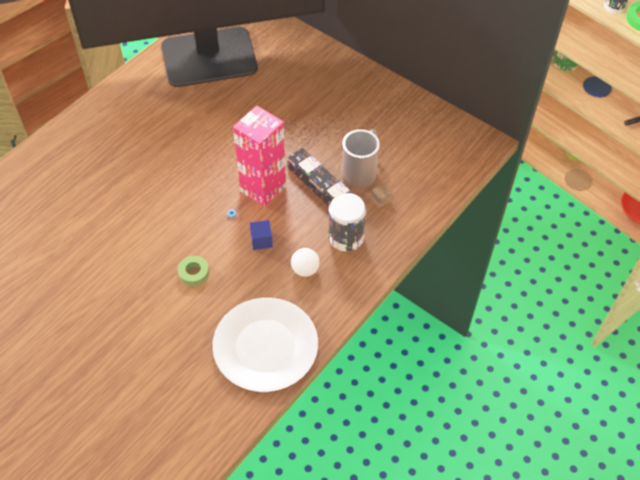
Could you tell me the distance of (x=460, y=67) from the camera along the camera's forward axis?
1.963m

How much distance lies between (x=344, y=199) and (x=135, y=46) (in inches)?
79.86

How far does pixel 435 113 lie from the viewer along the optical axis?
2048mm

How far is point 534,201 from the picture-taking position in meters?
3.072

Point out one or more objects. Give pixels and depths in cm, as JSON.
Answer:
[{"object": "cube", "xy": [261, 235], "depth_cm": 179.6}]

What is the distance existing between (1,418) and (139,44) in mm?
2203

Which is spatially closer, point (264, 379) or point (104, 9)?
point (264, 379)

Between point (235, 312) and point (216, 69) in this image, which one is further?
point (216, 69)

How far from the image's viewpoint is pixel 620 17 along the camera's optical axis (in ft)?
8.340

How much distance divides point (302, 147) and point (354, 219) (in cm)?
28.0

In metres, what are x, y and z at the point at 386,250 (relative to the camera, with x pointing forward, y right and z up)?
(1.828, 0.139, -0.022)

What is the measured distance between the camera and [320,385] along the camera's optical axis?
2.668 m

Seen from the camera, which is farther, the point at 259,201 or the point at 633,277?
the point at 633,277

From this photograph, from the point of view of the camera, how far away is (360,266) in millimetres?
1805

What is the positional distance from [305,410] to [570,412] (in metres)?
0.796

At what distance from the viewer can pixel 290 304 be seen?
5.688 feet

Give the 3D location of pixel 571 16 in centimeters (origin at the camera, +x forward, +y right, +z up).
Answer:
(280.8, 80.8, 71.8)

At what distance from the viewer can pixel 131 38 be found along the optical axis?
203.8 centimetres
